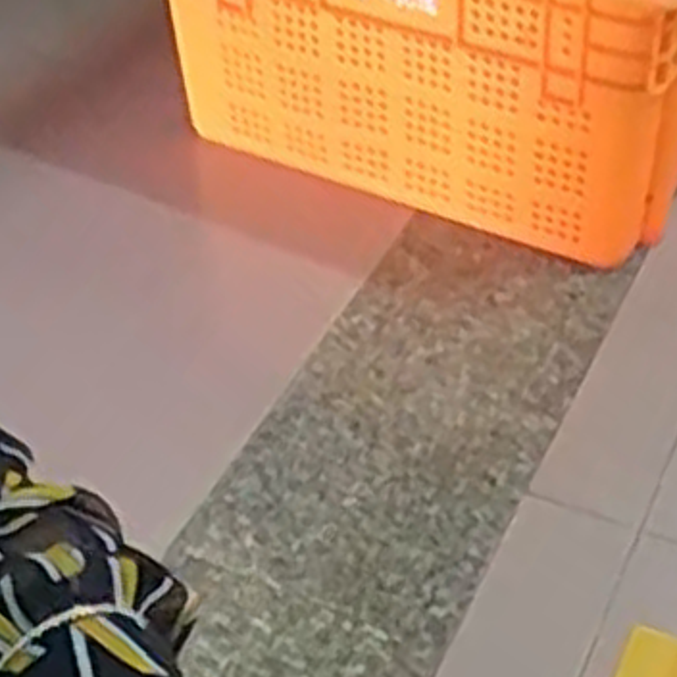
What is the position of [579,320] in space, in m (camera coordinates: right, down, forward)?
(0.239, -0.018, 1.266)

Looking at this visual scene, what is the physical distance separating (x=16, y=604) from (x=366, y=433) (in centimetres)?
84.7

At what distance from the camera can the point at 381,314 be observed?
4.214ft

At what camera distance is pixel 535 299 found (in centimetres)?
129.4

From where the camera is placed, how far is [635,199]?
4.058ft

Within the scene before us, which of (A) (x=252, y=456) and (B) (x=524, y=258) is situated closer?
(A) (x=252, y=456)

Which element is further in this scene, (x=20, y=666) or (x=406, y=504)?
(x=406, y=504)

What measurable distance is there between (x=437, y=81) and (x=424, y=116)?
0.05 metres

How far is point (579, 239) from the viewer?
130.2 cm

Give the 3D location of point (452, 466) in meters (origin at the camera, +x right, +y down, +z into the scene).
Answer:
(0.101, 0.112, 1.129)

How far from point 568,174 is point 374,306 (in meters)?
0.23

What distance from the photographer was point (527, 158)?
1274mm

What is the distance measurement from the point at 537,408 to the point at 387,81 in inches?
14.67

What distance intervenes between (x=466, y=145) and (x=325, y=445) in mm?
354

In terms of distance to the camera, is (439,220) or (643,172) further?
(439,220)

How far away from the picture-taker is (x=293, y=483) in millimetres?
1134

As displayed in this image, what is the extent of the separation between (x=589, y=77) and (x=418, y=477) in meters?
0.40

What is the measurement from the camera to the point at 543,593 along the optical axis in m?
1.04

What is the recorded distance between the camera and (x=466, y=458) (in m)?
1.13

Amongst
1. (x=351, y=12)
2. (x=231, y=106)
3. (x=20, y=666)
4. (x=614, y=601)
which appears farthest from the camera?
(x=231, y=106)

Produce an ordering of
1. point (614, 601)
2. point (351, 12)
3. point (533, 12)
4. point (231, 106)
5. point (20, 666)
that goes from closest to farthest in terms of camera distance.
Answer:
1. point (20, 666)
2. point (614, 601)
3. point (533, 12)
4. point (351, 12)
5. point (231, 106)

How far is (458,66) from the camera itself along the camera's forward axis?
4.078 ft

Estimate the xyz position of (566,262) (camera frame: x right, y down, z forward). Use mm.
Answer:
(235, -78, 1318)
